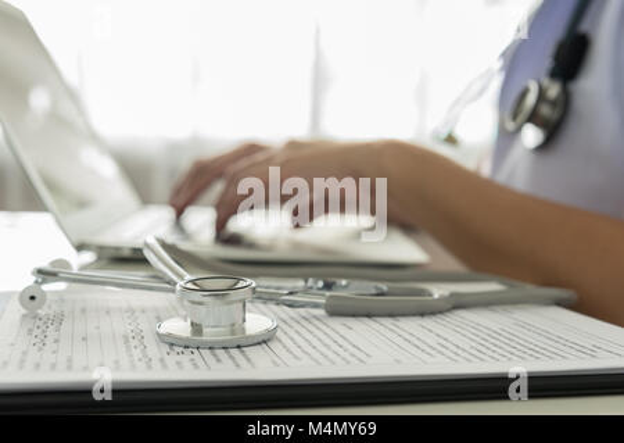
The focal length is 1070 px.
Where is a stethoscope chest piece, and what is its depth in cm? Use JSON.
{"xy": [217, 315], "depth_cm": 43.9}
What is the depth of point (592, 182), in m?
0.656
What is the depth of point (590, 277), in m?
0.551
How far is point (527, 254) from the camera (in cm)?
58.3
